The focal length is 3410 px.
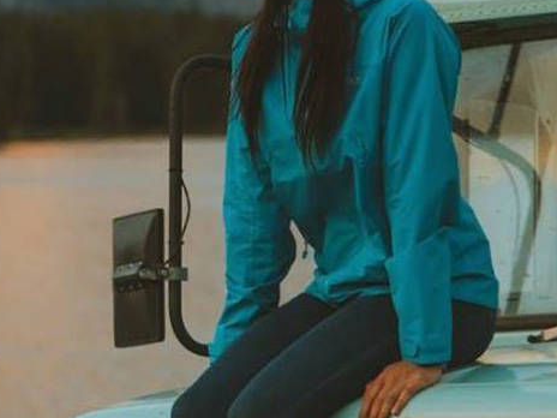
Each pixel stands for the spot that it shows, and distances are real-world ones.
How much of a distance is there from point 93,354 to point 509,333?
130 feet

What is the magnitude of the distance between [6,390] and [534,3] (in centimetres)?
3376

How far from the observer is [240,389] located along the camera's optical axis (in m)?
5.27

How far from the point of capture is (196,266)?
63.5 metres

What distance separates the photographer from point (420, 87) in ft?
17.6

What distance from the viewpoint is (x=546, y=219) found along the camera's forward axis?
661 cm

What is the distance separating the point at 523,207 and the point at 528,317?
26cm

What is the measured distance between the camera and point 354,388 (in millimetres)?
5251

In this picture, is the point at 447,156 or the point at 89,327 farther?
the point at 89,327

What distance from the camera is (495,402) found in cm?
510

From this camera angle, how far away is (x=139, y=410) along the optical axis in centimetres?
567

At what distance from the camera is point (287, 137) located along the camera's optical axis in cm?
558

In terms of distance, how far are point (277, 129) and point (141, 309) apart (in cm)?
66

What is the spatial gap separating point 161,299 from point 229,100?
46cm

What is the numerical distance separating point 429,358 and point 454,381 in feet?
0.37

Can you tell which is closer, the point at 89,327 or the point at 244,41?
the point at 244,41

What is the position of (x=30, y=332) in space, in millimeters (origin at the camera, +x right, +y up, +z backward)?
(-3593, -1784, -49431)

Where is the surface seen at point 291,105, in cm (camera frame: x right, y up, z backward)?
(2, 17, -555)

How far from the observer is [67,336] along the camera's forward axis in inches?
1918

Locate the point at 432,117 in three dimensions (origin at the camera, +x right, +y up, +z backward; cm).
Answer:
(24, 14, -532)
